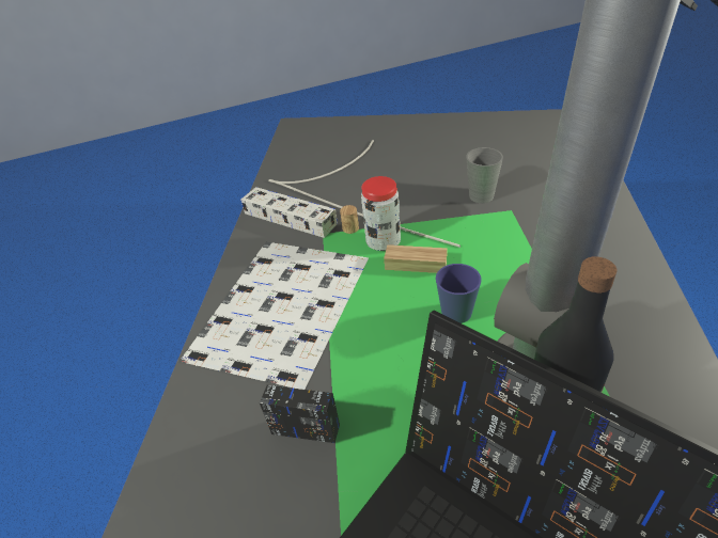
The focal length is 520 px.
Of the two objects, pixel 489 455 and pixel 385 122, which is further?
pixel 385 122

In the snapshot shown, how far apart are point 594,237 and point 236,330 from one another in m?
0.562

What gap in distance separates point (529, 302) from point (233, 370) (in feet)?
1.458

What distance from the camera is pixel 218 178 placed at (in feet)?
9.059

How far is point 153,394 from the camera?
1769mm

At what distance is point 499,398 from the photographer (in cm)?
52.3

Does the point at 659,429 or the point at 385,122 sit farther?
the point at 385,122

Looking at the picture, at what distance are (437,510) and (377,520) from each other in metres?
0.070

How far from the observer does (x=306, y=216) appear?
100.4 centimetres

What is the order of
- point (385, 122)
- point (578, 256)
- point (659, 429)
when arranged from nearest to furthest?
point (659, 429) < point (578, 256) < point (385, 122)

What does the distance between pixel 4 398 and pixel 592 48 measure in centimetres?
206.1

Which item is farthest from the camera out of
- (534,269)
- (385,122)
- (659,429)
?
(385,122)

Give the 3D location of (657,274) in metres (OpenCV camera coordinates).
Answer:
(0.505, 0.010, 0.853)

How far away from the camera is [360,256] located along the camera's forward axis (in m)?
0.958

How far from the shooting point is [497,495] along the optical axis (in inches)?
22.62

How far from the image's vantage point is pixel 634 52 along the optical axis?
419mm

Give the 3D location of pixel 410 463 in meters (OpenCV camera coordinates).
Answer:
(0.064, 0.241, 0.640)

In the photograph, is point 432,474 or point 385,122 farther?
point 385,122

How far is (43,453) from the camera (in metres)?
1.646

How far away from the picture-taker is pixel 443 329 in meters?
0.538

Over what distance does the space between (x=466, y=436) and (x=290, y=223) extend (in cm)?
59.6

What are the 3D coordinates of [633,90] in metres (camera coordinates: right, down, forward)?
(0.237, -0.155, 0.438)

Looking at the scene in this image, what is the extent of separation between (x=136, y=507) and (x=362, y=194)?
22.40 inches
